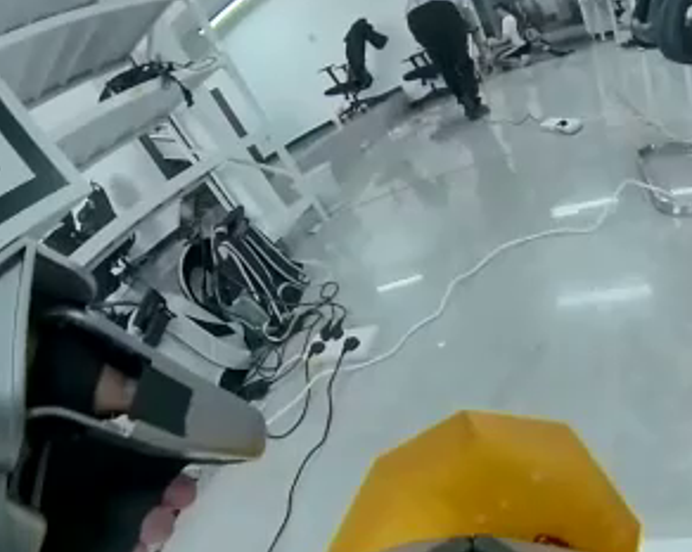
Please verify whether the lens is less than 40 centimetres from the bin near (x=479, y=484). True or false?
True
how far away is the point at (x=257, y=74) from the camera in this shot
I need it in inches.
217.1 inches
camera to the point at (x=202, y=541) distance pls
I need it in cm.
73.3 centimetres
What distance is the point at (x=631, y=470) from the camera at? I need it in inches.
12.9 inches
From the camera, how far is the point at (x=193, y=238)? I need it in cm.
132.9 centimetres
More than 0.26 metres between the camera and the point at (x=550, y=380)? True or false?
True
